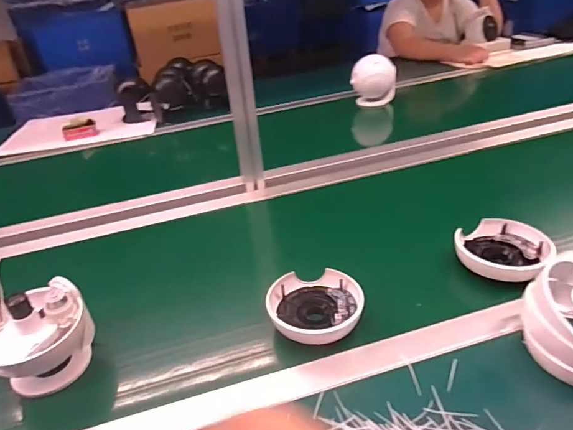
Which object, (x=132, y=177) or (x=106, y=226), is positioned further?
(x=132, y=177)

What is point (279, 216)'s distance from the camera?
0.972 m

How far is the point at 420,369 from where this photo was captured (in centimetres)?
46.1

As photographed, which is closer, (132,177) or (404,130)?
(132,177)

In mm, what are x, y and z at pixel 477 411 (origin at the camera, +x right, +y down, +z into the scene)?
(189, 195, 417)

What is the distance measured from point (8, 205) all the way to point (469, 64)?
63.21 inches

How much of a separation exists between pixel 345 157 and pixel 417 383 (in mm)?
675

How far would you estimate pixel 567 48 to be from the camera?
161.3 cm

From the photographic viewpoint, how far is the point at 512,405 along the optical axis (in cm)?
42.4

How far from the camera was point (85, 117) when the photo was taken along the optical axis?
4.297 feet

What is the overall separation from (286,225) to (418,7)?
4.694 ft

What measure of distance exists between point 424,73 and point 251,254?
124.4 cm

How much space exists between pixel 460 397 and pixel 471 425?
32 millimetres

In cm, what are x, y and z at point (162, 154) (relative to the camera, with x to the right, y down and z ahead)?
(-40.0, -19.3, 132.7)

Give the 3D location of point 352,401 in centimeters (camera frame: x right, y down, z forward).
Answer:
(6.9, 19.5, 43.3)

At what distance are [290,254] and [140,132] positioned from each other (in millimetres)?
724

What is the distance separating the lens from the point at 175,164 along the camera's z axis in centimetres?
134.1

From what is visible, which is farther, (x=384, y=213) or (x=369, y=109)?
(x=369, y=109)

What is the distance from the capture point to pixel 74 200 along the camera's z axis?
1284 millimetres

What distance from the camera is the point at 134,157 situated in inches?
51.65

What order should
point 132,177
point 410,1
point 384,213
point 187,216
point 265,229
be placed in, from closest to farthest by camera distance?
point 187,216, point 265,229, point 384,213, point 132,177, point 410,1

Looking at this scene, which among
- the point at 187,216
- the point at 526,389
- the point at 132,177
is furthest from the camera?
the point at 132,177

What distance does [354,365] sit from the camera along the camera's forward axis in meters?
0.470
